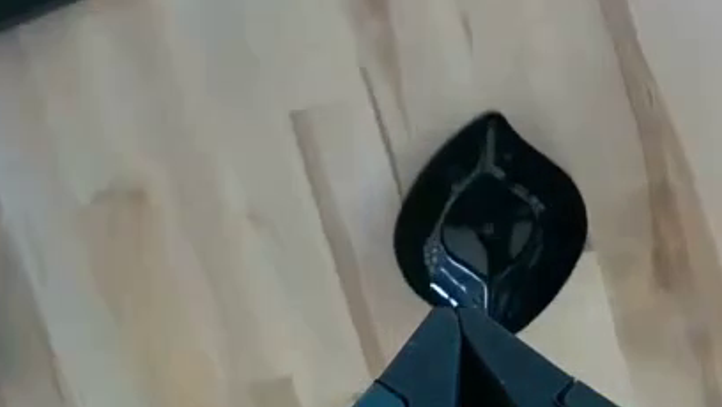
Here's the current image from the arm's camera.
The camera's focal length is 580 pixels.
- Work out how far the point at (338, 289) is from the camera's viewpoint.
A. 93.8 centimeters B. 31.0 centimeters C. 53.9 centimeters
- B. 31.0 centimeters
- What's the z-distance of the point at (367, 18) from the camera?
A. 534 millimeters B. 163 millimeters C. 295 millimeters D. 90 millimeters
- C. 295 millimeters
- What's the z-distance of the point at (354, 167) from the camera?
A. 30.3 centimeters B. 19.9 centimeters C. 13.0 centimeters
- A. 30.3 centimeters
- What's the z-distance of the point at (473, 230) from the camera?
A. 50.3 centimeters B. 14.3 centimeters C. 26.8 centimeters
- C. 26.8 centimeters
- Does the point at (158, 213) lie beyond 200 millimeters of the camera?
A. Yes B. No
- A. Yes
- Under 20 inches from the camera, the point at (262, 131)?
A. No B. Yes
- B. Yes
